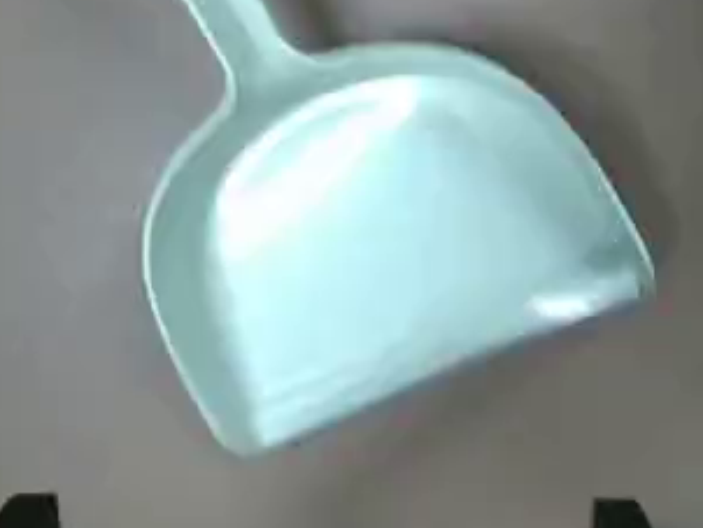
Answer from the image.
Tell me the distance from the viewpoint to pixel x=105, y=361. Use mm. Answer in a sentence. From where the picture was taken, pixel x=105, y=361 is about 497 mm away.
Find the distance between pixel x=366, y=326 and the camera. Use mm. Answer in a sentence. The depth of pixel x=366, y=326 is 470 mm.
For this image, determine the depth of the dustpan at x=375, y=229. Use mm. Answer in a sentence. From the lens, the dustpan at x=375, y=229 is about 458 mm away.
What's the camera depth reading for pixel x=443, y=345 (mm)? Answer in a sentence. The depth of pixel x=443, y=345 is 466 mm.
